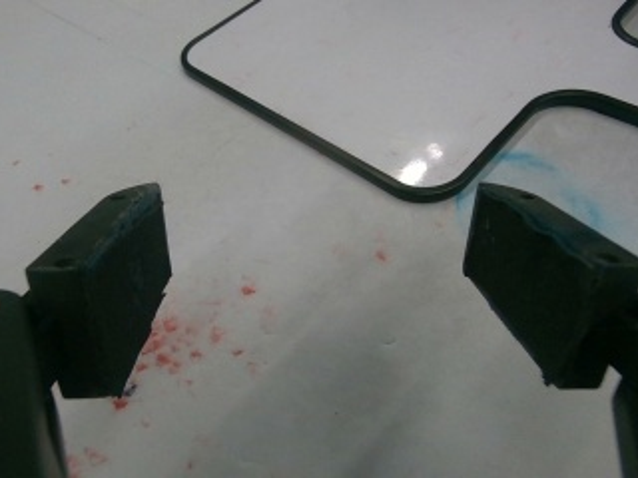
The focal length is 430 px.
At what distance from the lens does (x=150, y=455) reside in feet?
0.39

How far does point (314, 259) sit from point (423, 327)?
0.04 m

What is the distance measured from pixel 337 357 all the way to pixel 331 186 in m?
0.07

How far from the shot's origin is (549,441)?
11.3cm

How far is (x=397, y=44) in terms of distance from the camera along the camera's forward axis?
205 millimetres

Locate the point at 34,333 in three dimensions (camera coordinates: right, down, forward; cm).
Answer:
(-4.7, 1.6, 6.9)

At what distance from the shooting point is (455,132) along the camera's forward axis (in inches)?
6.71

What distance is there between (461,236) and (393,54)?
100mm

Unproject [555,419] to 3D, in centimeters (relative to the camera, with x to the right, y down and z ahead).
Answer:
(6.2, 4.7, 11.6)

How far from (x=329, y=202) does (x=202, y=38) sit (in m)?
0.13

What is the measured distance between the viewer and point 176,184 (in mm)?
173

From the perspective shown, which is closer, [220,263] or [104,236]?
[104,236]

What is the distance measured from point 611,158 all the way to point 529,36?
0.237 ft

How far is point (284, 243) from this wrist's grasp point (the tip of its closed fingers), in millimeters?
47

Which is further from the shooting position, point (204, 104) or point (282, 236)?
point (204, 104)

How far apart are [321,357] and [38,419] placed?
0.284 ft

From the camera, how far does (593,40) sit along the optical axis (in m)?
0.19

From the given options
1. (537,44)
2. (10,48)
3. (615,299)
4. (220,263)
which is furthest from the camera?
(10,48)

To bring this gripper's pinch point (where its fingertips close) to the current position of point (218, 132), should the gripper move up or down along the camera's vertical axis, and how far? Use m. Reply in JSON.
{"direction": "up", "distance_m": 0.042}

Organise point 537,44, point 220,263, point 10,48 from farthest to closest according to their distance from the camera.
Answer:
point 10,48 > point 537,44 > point 220,263

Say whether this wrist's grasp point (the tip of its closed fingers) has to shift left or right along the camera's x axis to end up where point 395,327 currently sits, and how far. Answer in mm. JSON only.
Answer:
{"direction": "right", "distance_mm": 24}

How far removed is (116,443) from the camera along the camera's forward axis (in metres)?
0.12

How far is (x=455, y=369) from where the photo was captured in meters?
0.12

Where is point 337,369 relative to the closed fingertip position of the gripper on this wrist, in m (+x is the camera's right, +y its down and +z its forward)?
(0.007, 0.043, 0.020)

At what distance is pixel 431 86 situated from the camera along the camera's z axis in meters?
0.19

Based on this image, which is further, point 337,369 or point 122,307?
point 337,369

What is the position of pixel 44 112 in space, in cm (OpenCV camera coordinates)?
(-13.8, -6.4, 20.9)
